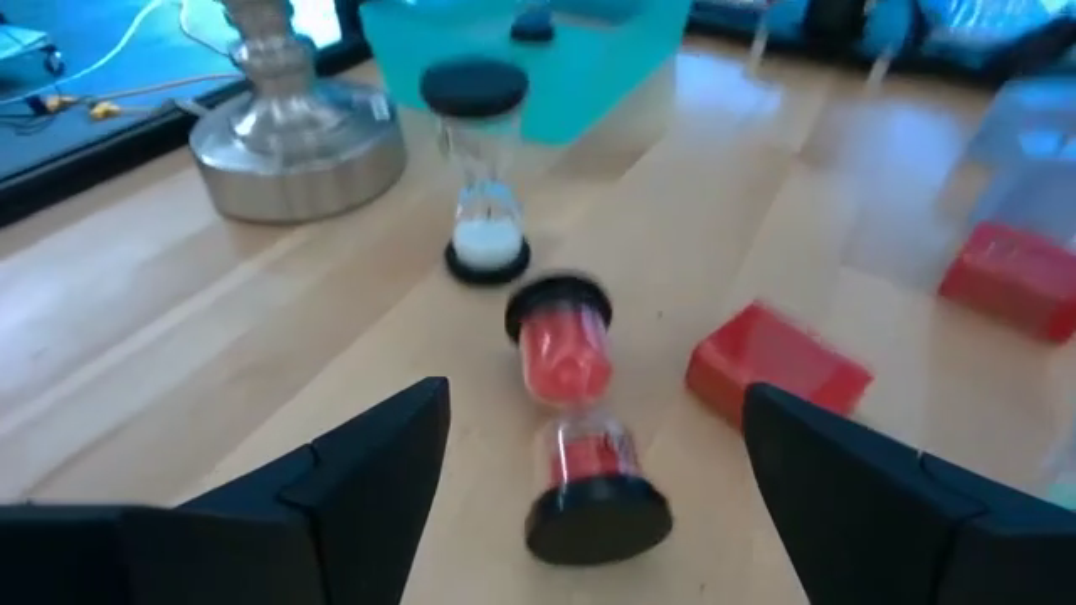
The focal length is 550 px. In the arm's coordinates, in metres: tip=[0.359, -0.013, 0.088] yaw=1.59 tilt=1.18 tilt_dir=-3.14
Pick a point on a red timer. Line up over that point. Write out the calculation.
Red timer: at (599, 520)
Spot straight below the gripper: (563, 592)
Gap right in the picture ~ 0.009 m
Gap up in the picture ~ 0.010 m
Picture right, in the arm's axes = (cos(yaw), sin(yaw)) = (cos(1.59), sin(1.59)) = (-0.019, 1.000)
Picture up, in the arm's axes = (-sin(yaw), cos(yaw)) = (-1.000, -0.019)
Move = gap right * picture right + gap up * picture up = 0.009 * (-0.019, 1.000) + 0.010 * (-1.000, -0.019) = (-0.010, 0.009) m
Target = tip + move = (0.359, -0.013) + (-0.010, 0.009) = (0.349, -0.004) m
Length of the move = sqrt((-0.010)**2 + 0.009**2) = 0.013 m
Already lined up (within 0.02 m)? 0.013 < 0.02, so yes
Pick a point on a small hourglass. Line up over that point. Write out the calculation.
Small hourglass: at (473, 84)
Spot straight below the gripper: (563, 592)
Gap right in the picture ~ -0.040 m
Gap up in the picture ~ 0.159 m
Picture right, in the arm's axes = (cos(yaw), sin(yaw)) = (cos(1.59), sin(1.59)) = (-0.019, 1.000)
Picture up, in the arm's axes = (-sin(yaw), cos(yaw)) = (-1.000, -0.019)
Move = gap right * picture right + gap up * picture up = -0.040 * (-0.019, 1.000) + 0.159 * (-1.000, -0.019) = (-0.158, -0.043) m
Target = tip + move = (0.359, -0.013) + (-0.158, -0.043) = (0.201, -0.056) m
Length of the move = sqrt((-0.158)**2 + (-0.043)**2) = 0.164 m
Already lined up (within 0.02 m)? 0.164 >= 0.02, so no
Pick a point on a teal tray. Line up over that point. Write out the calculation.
Teal tray: at (614, 41)
Spot straight below the gripper: (563, 592)
Gap right in the picture ~ 0.041 m
Gap up in the picture ~ 0.341 m
Picture right, in the arm's axes = (cos(yaw), sin(yaw)) = (cos(1.59), sin(1.59)) = (-0.019, 1.000)
Picture up, in the arm's axes = (-sin(yaw), cos(yaw)) = (-1.000, -0.019)
Move = gap right * picture right + gap up * picture up = 0.041 * (-0.019, 1.000) + 0.341 * (-1.000, -0.019) = (-0.342, 0.035) m
Target = tip + move = (0.359, -0.013) + (-0.342, 0.035) = (0.017, 0.022) m
Length of the move = sqrt((-0.342)**2 + 0.035**2) = 0.344 m
Already lined up (within 0.02 m)? 0.344 >= 0.02, so no
